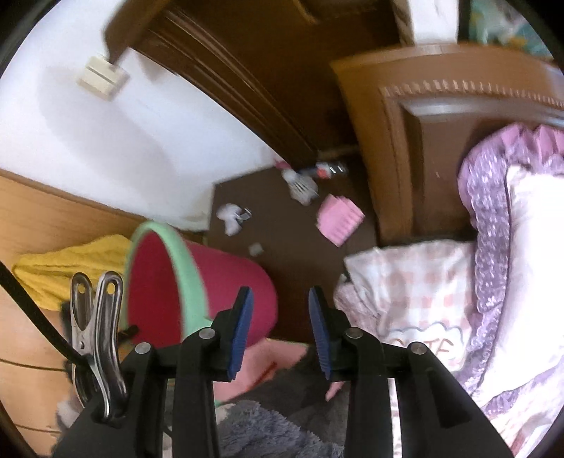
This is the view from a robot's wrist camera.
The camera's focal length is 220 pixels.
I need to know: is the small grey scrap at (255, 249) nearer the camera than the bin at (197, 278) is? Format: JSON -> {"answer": false}
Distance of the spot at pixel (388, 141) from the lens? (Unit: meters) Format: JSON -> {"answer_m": 0.202}
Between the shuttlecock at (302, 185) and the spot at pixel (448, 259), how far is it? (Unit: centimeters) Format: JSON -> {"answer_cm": 30.2}
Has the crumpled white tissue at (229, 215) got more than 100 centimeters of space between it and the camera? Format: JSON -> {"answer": false}
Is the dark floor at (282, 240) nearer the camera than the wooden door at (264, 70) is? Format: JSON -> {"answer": false}
